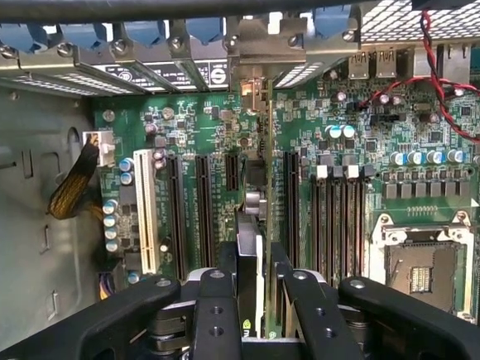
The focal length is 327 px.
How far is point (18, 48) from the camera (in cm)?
10.8
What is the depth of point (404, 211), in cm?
23.3
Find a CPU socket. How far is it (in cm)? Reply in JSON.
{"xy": [418, 274], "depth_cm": 23.7}
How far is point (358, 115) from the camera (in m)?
0.23
